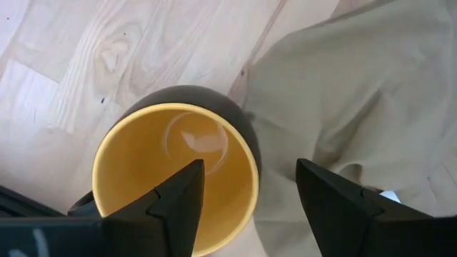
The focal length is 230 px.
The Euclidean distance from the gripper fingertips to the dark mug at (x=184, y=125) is 11.5 cm.
